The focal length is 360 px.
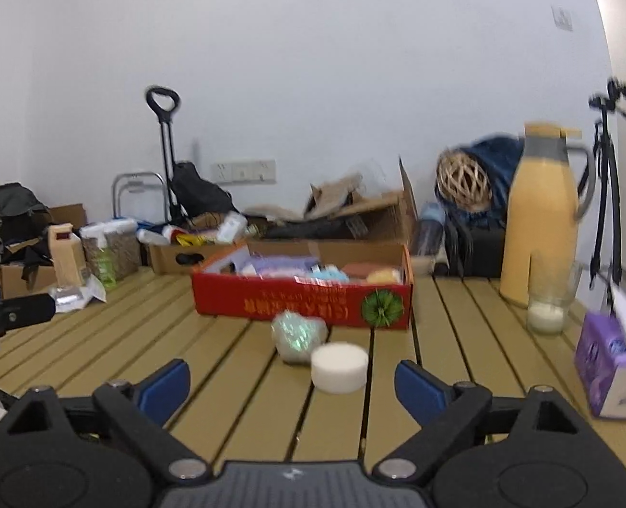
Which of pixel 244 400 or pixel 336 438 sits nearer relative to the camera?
pixel 336 438

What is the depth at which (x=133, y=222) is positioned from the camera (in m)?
0.767

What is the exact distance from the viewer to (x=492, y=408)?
8.1 cm

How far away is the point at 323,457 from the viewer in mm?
258

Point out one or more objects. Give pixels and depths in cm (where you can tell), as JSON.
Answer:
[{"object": "candle", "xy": [546, 313], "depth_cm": 42.7}, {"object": "small crinkled clear bag", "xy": [297, 335]}, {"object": "white round sponge", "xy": [339, 367], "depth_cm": 34.1}, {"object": "purple tissue box", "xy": [620, 366]}, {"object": "red cardboard box", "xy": [303, 306]}, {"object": "yellow thermos jug", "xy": [540, 217], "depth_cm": 48.9}]

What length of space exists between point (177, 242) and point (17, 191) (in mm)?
1294

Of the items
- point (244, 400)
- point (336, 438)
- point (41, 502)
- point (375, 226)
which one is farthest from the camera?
point (375, 226)

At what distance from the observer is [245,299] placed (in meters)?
0.511

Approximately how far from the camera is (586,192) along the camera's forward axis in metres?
0.440

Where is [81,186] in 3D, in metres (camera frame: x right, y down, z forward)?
(-1.102, -0.346, 1.434)

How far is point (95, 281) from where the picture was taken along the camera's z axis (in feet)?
2.221

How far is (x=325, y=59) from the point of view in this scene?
3.758 ft

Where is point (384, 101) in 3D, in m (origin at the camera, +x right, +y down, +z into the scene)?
(0.253, -0.534, 1.150)

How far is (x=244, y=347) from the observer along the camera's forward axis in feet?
1.453

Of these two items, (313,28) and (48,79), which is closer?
(313,28)

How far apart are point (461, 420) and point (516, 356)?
1.299 feet

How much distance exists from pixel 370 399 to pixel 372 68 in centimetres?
113.8

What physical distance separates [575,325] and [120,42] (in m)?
1.837
